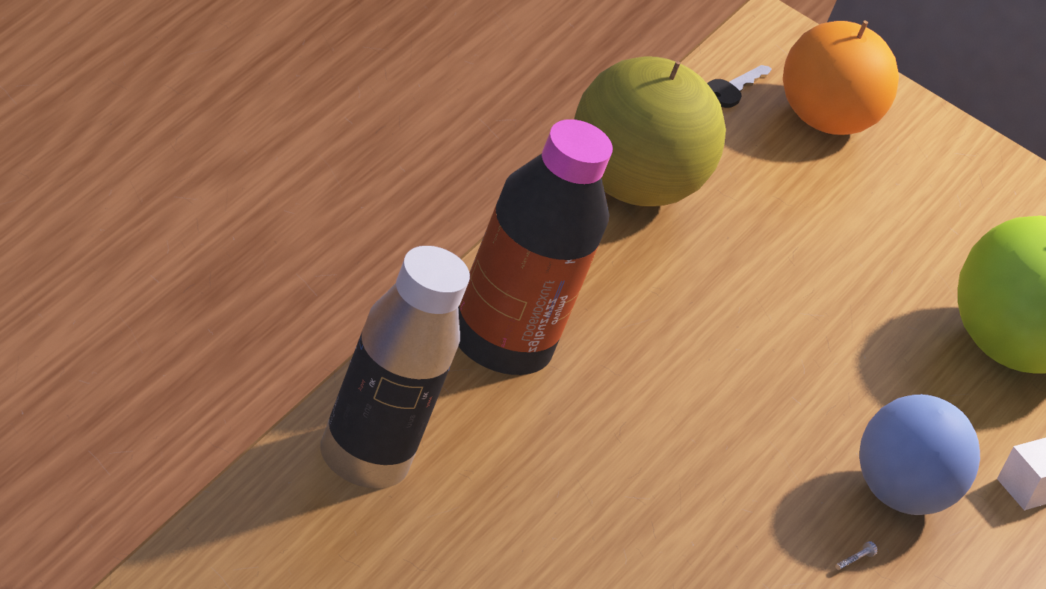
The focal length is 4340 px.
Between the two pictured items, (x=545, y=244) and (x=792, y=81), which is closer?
(x=545, y=244)

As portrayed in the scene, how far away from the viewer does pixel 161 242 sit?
3214 mm

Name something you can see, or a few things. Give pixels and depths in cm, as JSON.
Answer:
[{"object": "key", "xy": [735, 86], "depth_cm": 227.4}, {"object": "bolt", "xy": [867, 551], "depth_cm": 202.4}]

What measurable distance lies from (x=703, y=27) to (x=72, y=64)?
57.9 cm

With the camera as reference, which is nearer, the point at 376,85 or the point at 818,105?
the point at 818,105

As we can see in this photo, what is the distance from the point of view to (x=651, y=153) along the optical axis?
213.0 cm

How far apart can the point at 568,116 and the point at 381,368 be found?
157.7 centimetres

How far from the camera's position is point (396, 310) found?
1.91 metres

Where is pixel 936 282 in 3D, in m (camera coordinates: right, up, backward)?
(0.210, 0.006, -2.204)

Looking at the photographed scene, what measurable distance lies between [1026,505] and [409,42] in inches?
58.04

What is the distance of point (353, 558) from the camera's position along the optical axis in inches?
75.70

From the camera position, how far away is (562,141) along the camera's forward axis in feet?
6.51

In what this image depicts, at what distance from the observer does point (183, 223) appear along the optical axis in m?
3.24

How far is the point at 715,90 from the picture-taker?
226.4cm

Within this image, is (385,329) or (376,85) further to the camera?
(376,85)

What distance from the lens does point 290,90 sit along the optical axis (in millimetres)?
3397

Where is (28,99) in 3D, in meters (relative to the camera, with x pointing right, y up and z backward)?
(-0.374, 0.148, -3.292)

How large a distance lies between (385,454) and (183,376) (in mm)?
1178
